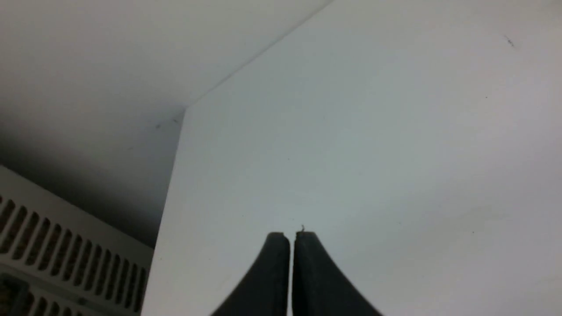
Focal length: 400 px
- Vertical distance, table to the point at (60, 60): 15.9 centimetres
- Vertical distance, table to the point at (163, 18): 11.4 centimetres
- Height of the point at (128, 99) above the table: 5.9 centimetres
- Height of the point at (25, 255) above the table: 5.1 centimetres
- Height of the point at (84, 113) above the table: 8.4 centimetres
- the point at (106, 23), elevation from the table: 15.5 centimetres
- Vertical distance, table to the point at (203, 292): 0.0 centimetres
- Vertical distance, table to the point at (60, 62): 15.7 centimetres
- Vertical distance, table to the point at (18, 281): 4.7 centimetres
